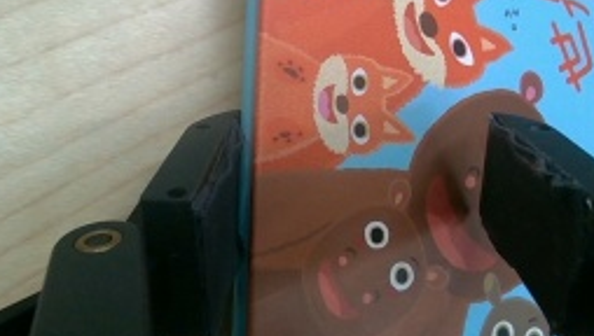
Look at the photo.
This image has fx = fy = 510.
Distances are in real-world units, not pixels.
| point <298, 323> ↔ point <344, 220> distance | 2 centimetres |
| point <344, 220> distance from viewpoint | 9 centimetres |
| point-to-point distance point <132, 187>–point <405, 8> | 7 centimetres |
